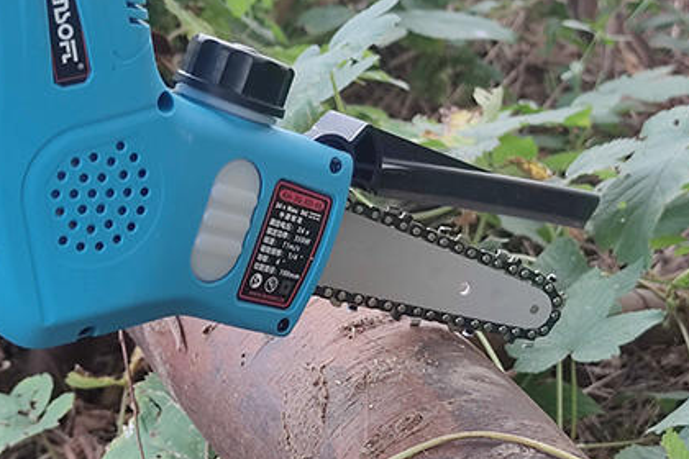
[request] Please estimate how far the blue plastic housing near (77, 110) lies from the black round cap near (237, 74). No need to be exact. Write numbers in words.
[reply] seven centimetres
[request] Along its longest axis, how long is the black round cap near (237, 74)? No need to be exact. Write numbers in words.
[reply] four centimetres
